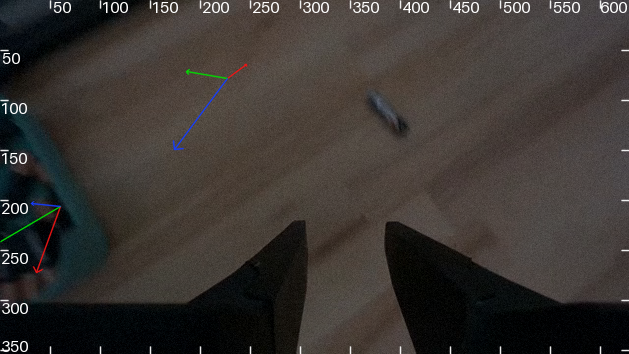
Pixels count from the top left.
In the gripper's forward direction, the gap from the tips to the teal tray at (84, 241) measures 7.5 cm.
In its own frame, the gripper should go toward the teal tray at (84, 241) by 15.5 cm to the left and 4.8 cm down.
